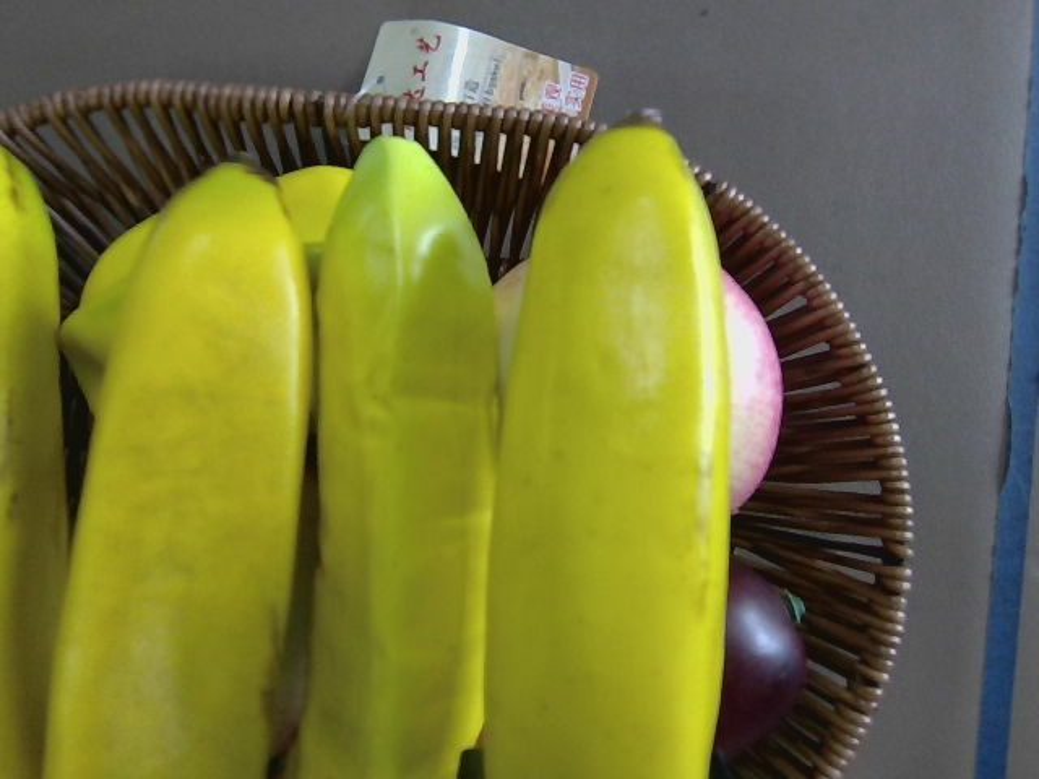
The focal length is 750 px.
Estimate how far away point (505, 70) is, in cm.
23.5
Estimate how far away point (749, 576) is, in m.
0.193
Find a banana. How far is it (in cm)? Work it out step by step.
Location: (607, 539)
Edges: (500, 447), (726, 457)
Span in the image = √((726 - 500)² + (457 - 447)²) = 226 px
Physical span ≈ 3.0 cm
Distance from the camera = focal length · physical span / span in the image = 750 · 3.0 / 226 = 10.0 cm
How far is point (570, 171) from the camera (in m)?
0.114
